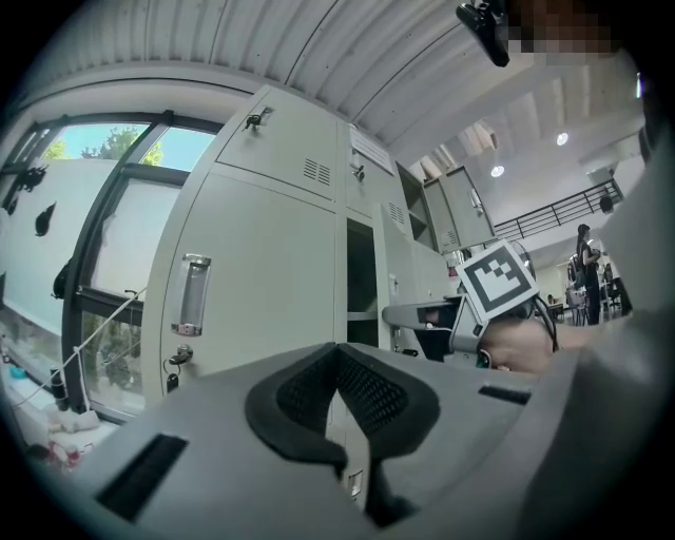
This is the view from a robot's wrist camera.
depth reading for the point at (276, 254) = 0.251 metres
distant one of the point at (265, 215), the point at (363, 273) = the point at (363, 273)
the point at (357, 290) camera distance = 0.330 metres
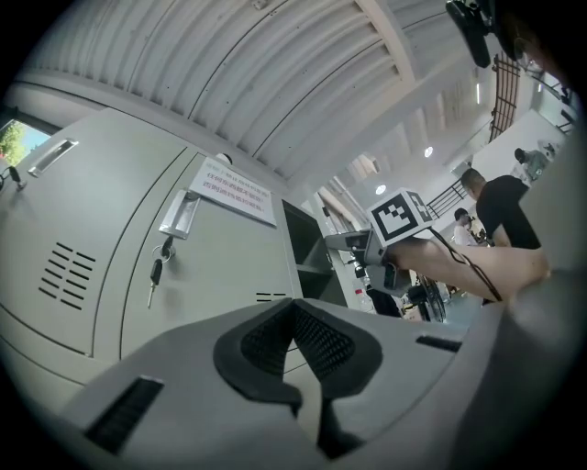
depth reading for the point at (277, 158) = 1.404 metres
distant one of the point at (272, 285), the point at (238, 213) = the point at (238, 213)
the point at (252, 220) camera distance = 0.309 metres
